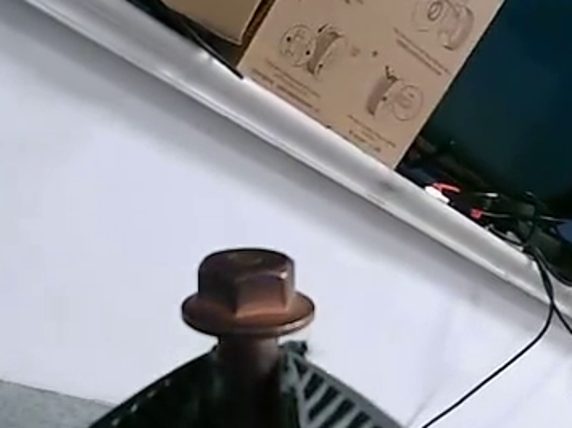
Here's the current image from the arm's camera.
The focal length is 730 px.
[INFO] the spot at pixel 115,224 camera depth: 502 millimetres.
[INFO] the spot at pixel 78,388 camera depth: 533 millimetres.
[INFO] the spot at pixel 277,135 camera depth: 511 millimetres.
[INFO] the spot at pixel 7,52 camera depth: 428 millimetres.
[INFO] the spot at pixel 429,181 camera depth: 651 millimetres.
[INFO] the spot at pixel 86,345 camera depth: 524 millimetres.
